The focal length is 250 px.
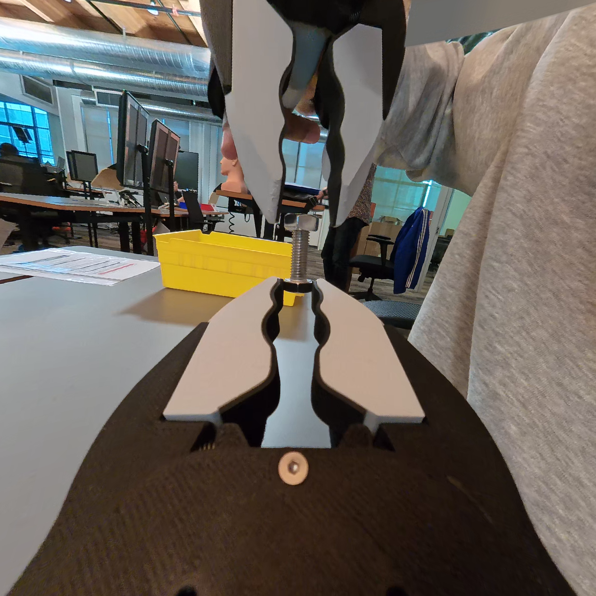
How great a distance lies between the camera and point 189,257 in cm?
47.0

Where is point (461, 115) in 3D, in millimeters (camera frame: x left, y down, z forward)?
(-171, -192, 262)

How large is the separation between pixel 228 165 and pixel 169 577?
1985 mm

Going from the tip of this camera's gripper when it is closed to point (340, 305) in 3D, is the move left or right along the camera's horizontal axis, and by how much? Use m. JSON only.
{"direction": "right", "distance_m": 0.019}

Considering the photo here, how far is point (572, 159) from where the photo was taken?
0.153 meters

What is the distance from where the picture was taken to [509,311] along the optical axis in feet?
0.490

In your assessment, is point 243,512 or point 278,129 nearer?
point 243,512

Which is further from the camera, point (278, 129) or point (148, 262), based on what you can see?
point (148, 262)

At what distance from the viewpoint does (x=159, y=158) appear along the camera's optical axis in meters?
1.272

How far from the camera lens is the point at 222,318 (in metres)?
0.097

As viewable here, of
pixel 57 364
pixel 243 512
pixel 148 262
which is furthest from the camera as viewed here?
pixel 148 262

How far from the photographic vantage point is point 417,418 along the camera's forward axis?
0.063 metres

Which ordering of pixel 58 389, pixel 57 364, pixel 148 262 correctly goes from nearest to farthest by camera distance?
pixel 58 389
pixel 57 364
pixel 148 262

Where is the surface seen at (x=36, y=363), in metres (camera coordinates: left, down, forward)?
(0.265, 0.066, 0.254)

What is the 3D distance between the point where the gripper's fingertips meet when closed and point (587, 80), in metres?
0.218

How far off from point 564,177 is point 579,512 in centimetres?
18.0

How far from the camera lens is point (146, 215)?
3.664 feet

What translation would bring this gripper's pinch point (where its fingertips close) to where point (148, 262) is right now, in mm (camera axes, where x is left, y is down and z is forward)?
(402, -87, 531)

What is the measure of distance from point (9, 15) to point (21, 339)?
7.660 meters

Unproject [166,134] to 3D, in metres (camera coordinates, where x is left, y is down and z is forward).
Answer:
(0.675, -0.837, 1.283)

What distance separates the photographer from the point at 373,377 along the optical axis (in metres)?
0.073

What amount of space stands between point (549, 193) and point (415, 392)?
17.7 cm

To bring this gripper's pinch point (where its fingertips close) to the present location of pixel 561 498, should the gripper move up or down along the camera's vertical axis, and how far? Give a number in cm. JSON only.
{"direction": "down", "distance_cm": 10.3}

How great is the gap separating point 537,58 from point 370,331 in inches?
11.65

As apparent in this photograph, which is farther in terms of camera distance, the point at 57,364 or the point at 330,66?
the point at 57,364

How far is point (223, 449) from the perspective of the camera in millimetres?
56

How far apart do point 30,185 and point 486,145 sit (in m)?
4.173
